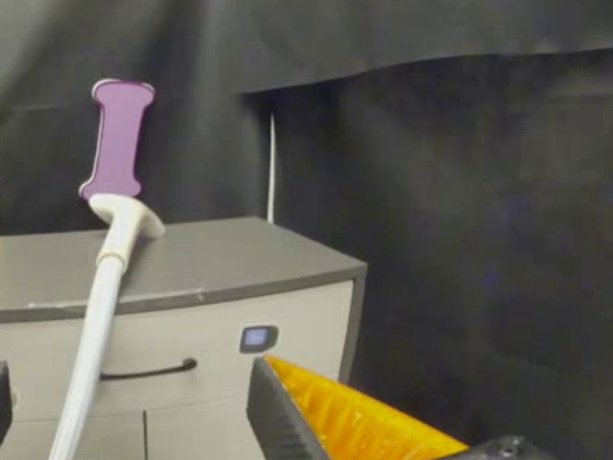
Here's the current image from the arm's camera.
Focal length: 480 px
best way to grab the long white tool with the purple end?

close the jaws around its shaft

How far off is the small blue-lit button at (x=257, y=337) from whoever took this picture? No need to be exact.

50 centimeters

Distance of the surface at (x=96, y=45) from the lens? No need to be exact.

83 centimeters

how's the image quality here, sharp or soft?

a bit soft and grainy

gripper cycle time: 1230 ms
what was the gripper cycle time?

The gripper cycle time was 1230 ms.

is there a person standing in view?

no, nobody visible

